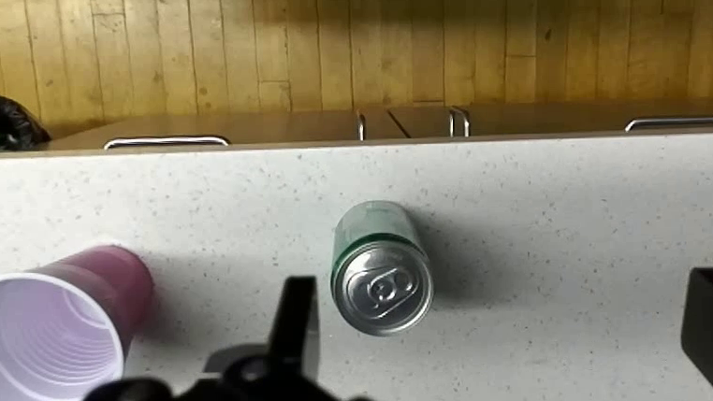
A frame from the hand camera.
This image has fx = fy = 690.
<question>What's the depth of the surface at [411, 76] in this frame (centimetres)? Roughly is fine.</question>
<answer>around 134 centimetres</answer>
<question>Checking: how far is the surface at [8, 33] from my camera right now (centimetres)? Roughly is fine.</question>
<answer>around 130 centimetres</answer>
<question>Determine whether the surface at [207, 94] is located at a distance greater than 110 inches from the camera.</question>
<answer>nope</answer>
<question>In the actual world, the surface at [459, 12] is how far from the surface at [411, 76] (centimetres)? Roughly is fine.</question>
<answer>around 15 centimetres</answer>
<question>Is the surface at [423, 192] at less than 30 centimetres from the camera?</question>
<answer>nope</answer>
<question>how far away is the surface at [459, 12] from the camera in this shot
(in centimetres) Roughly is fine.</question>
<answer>around 132 centimetres</answer>
